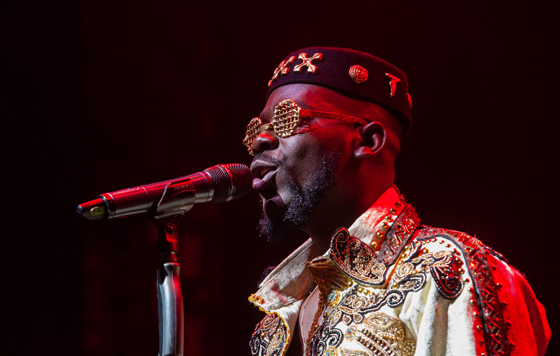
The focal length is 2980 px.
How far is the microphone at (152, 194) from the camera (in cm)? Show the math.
Opposite edges: (85, 218), (252, 176)
Real size parallel to the image plane ~ 22.2 cm
Apparent size = sqrt((252 - 85)**2 + (218 - 176)**2) = 172 px
Depth = focal length * real size / apparent size = 2980 * 22.2 / 172 = 384.6 cm
